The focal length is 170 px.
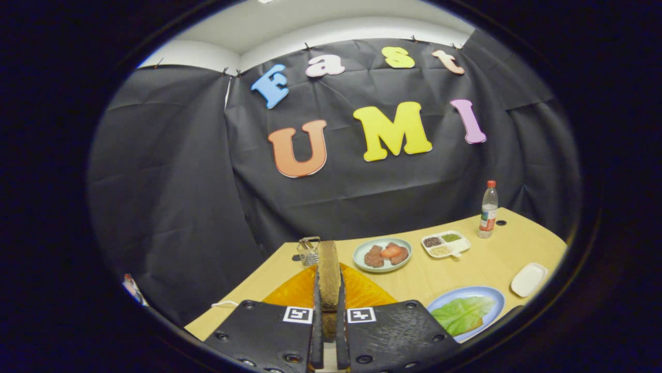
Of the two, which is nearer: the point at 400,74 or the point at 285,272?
the point at 285,272

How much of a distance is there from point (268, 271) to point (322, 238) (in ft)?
1.268

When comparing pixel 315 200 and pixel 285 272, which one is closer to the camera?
pixel 285 272

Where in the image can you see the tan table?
[496, 259]

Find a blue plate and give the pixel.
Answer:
(495, 296)

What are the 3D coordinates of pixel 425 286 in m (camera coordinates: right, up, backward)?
(0.232, -0.289, -0.311)

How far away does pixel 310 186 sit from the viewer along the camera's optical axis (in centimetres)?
83.3

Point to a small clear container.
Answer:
(309, 251)

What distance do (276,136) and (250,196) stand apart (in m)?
0.403

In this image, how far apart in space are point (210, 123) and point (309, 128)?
58.9 cm

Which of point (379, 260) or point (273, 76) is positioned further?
point (273, 76)

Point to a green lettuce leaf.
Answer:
(463, 313)

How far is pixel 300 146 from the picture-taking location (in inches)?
32.25

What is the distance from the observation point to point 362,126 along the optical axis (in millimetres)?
772

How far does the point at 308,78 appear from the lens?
0.752 metres

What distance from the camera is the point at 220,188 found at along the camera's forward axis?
704mm

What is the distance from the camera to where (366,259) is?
51.4 centimetres

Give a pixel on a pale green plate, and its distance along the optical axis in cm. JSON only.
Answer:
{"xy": [362, 248], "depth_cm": 58.6}

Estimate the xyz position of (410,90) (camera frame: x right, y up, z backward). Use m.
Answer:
(0.414, 0.621, -0.691)

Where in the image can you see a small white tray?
[529, 278]

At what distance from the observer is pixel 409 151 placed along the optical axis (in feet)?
2.489

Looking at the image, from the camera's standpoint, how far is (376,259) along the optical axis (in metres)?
0.498

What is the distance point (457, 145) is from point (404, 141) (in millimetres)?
312
